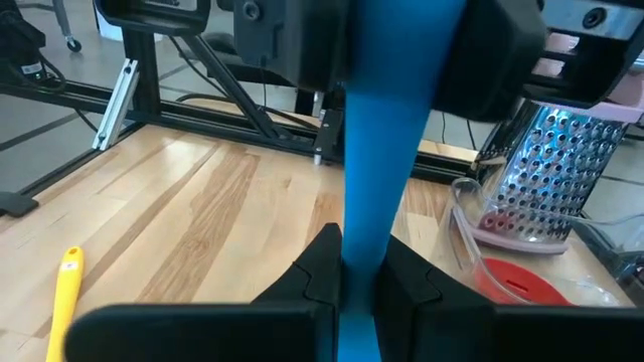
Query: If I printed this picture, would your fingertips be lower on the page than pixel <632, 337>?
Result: No.
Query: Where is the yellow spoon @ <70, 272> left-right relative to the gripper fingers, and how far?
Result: The lateral shift required before the jaws line up with the yellow spoon @ <70, 272> is 23.9cm left.
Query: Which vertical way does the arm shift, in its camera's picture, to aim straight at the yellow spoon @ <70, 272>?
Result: Aiming the end effector at the yellow spoon @ <70, 272> requires, in the camera image, a move down.
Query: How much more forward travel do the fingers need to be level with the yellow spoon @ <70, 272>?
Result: In the pointing direction, the distance still to close between the jaws and the yellow spoon @ <70, 272> is 14.9cm.
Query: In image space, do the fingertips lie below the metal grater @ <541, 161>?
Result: Yes.
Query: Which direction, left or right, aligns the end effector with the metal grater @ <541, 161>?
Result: From the hand's current position, the metal grater @ <541, 161> is to the right.
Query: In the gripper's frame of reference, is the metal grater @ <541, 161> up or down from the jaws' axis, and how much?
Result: For the arm to point straight at the metal grater @ <541, 161>, its up/down shift in the tool frame is 5.3cm down.
